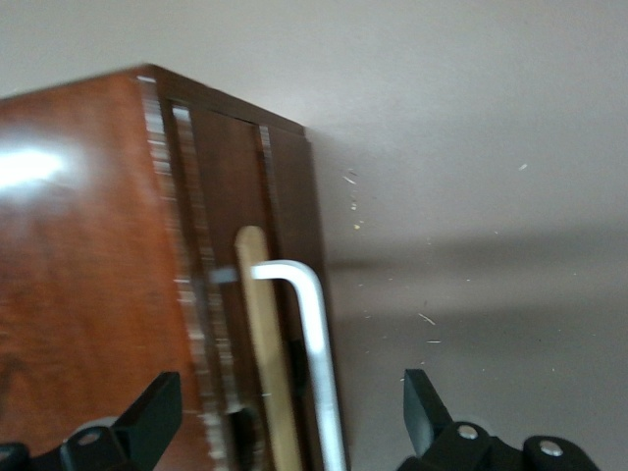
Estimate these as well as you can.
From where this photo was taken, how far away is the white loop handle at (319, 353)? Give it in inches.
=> 7.9 inches or so.
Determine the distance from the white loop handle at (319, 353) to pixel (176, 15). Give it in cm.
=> It comes to 33.4 centimeters.
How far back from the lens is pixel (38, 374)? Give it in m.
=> Somewhere near 0.177 meters.
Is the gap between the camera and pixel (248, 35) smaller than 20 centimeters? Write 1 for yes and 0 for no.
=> 0
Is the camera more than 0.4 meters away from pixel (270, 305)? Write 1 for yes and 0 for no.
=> 0
